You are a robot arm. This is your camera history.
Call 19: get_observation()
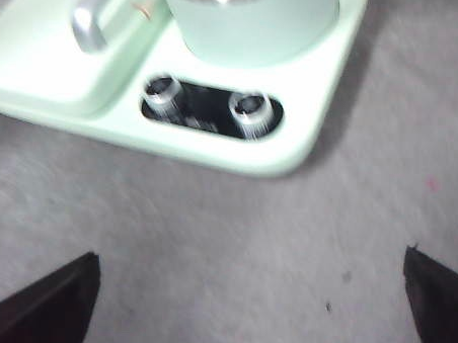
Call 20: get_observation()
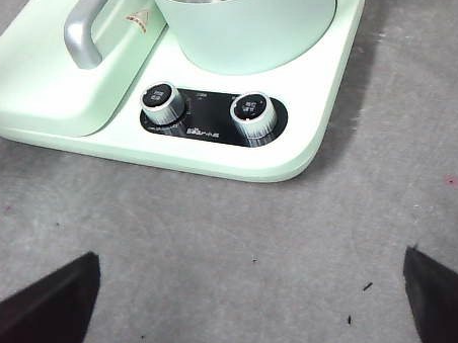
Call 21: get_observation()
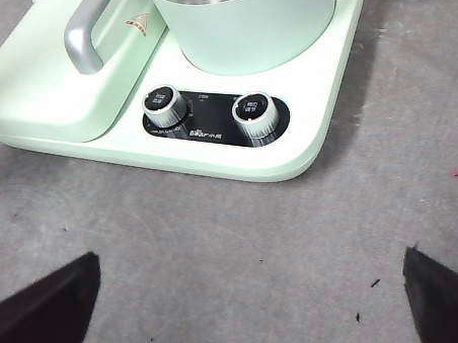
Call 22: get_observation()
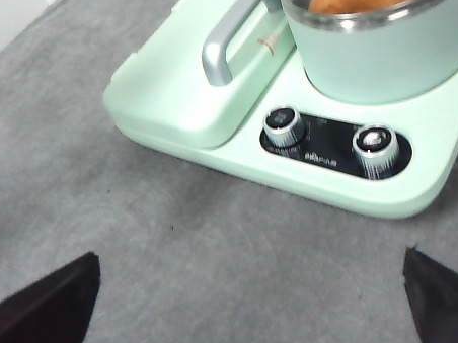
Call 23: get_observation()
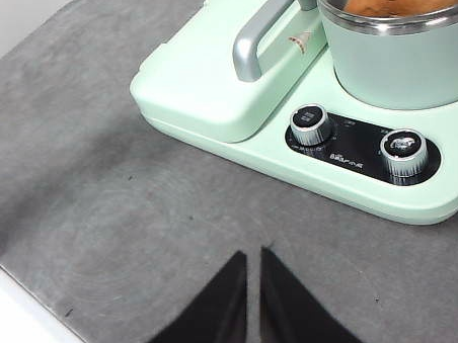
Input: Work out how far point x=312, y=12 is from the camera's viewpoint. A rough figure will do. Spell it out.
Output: four hundred fifty millimetres
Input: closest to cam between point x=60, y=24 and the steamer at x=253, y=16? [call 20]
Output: the steamer at x=253, y=16
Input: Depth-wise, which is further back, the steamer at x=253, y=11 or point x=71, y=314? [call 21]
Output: the steamer at x=253, y=11
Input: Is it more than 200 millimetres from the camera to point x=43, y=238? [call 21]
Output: yes
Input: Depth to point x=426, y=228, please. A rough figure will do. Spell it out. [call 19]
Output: three hundred fifty-five millimetres
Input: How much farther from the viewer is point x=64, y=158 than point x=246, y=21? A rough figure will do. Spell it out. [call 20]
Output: one hundred thirty-nine millimetres
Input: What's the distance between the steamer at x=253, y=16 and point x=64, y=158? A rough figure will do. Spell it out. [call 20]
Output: two hundred fifty-eight millimetres
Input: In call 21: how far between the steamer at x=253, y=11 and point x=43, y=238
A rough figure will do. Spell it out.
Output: two hundred eighty-six millimetres
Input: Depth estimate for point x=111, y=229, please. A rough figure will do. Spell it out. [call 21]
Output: four hundred twenty-four millimetres
